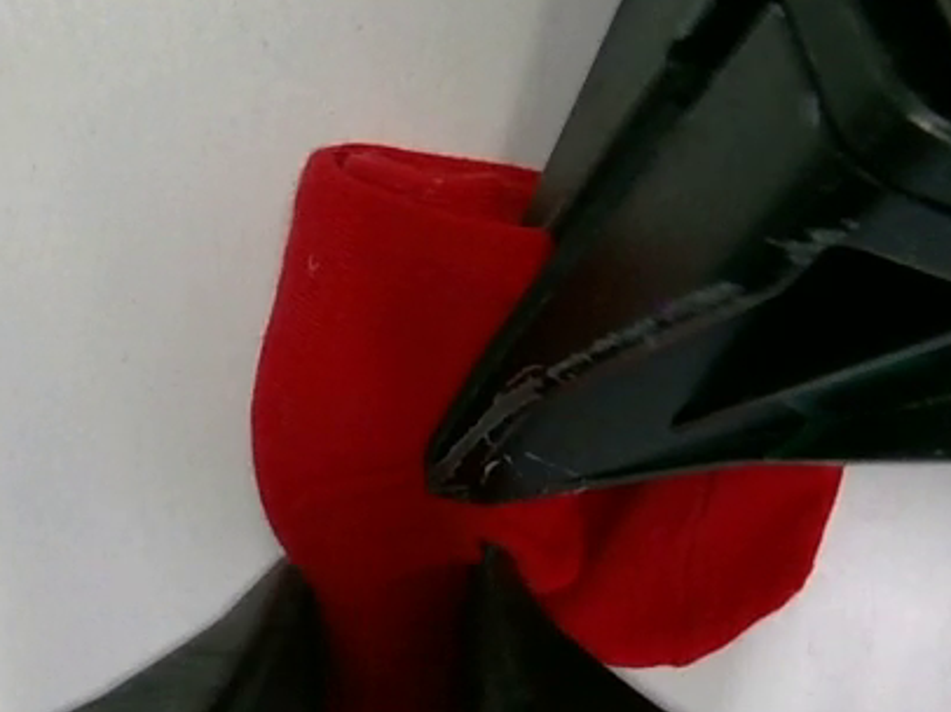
* **gap fingertips the red sock:** 5.5 cm.
